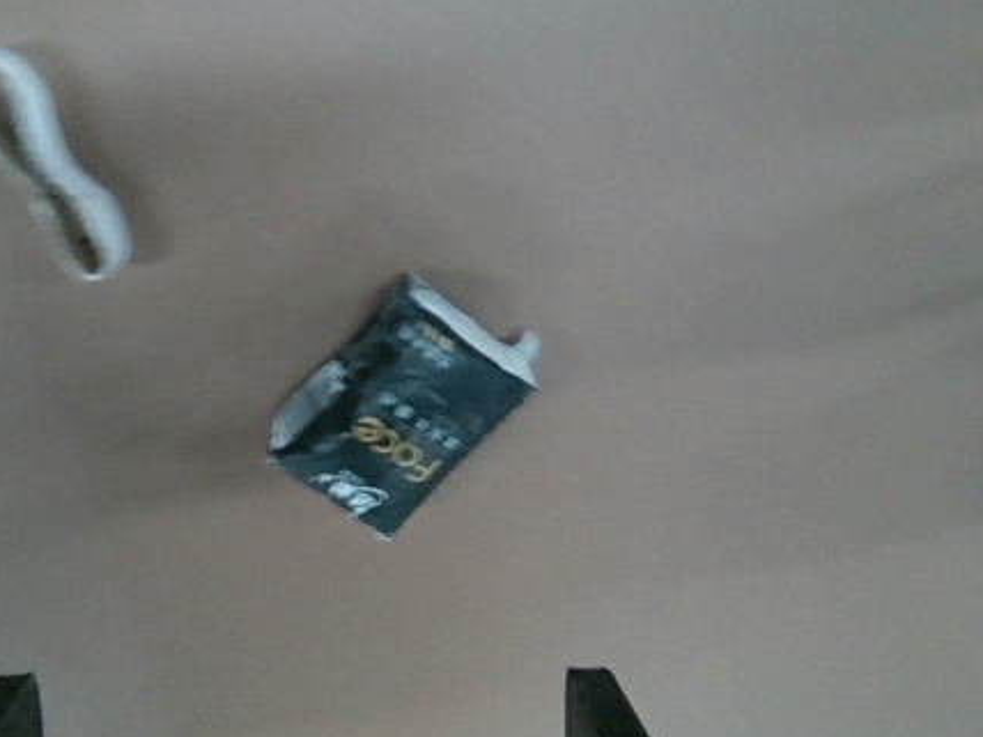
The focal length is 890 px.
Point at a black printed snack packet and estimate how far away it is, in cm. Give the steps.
Location: (382, 423)
Edges: (319, 492), (476, 325)
Size in the image = √((476 - 319)² + (492 - 325)²) = 229 px
Real size ≈ 7.6 cm
Distance from the camera = focal length · real size / size in the image = 890 · 7.6 / 229 = 29.5 cm
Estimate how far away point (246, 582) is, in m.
0.34
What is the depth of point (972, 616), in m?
0.35
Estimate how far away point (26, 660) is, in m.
0.35
